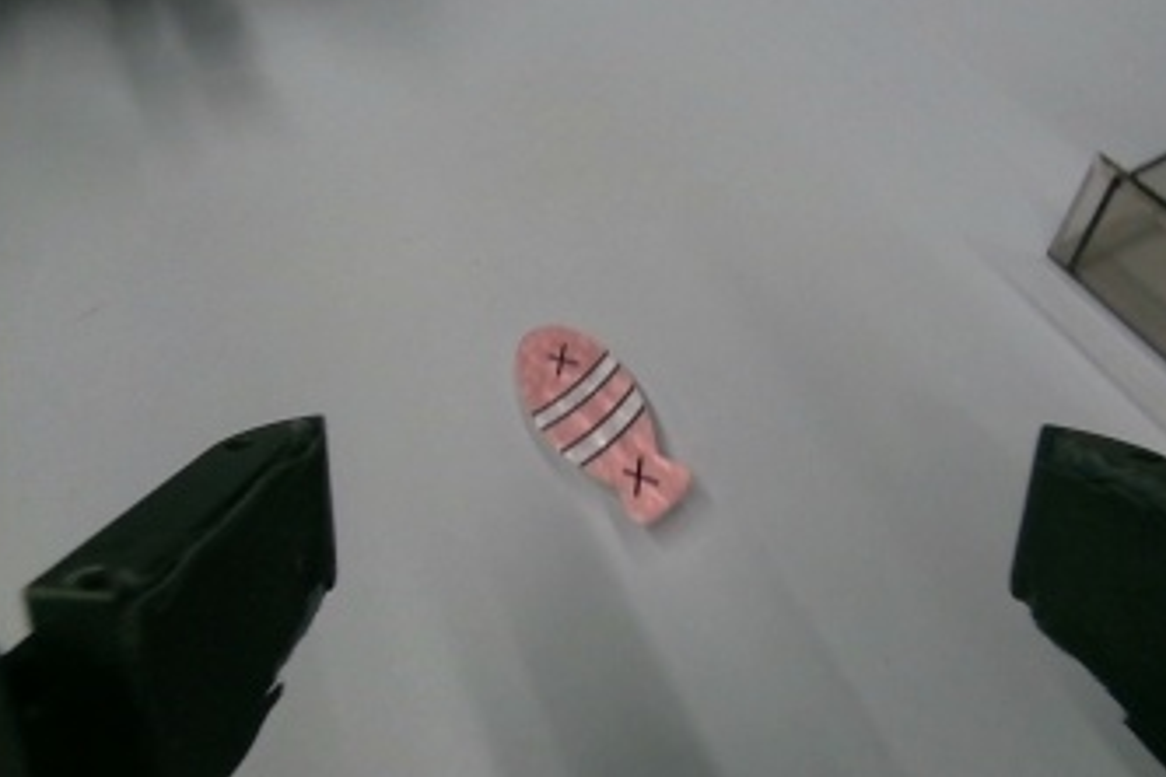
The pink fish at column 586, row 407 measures 2.2 centimeters across.
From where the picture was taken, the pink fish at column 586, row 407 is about 17.0 centimeters away.
